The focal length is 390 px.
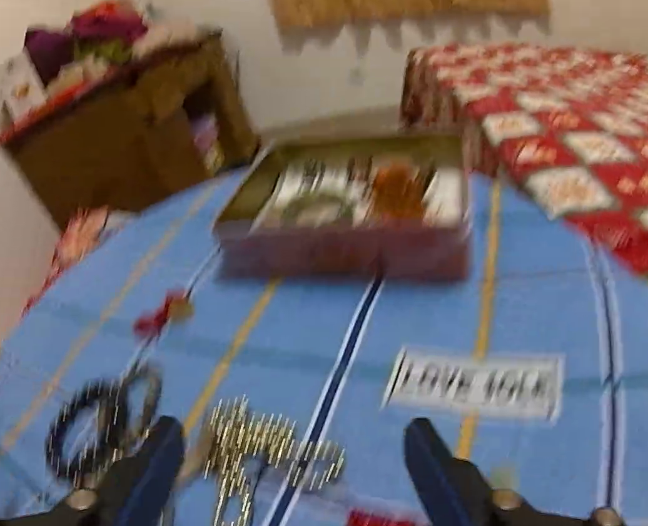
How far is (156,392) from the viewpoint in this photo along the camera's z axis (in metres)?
0.231

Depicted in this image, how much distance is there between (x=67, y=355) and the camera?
0.281 metres

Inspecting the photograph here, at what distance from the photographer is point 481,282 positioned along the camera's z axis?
245 millimetres

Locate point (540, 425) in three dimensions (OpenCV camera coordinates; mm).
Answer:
(111, 76, 157)

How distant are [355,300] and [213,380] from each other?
11.0 cm

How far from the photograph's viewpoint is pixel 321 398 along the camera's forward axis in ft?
0.681

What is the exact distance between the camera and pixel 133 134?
1060 millimetres

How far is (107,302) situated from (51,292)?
0.114 metres

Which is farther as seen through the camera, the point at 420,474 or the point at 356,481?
the point at 356,481

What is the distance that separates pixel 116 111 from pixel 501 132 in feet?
3.484

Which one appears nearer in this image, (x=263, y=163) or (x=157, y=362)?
(x=157, y=362)

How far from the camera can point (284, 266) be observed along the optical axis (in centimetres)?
29.6

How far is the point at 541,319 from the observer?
20.3 centimetres

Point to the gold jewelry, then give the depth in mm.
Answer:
[266,454], 184 mm

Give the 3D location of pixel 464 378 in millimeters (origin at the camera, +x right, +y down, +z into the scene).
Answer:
(78, 61, 194)

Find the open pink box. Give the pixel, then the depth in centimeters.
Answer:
(344, 254), 27.1 centimeters

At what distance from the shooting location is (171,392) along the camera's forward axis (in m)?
0.233

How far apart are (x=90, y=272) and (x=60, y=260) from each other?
2.867 feet

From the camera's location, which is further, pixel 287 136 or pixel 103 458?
pixel 287 136
